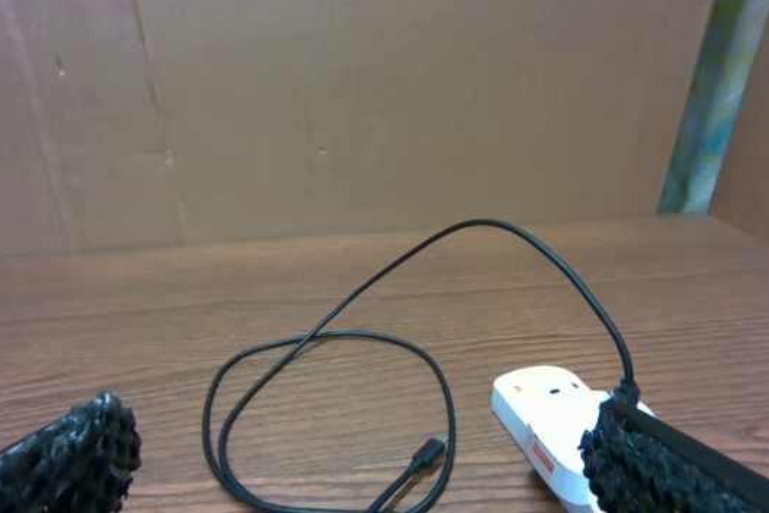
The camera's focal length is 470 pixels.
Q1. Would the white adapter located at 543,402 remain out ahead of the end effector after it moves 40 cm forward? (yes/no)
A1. No.

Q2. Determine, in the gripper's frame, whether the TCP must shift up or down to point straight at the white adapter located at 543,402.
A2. The gripper should go down.

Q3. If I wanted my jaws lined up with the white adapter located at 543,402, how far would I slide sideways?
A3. From here, 5 in to the right.

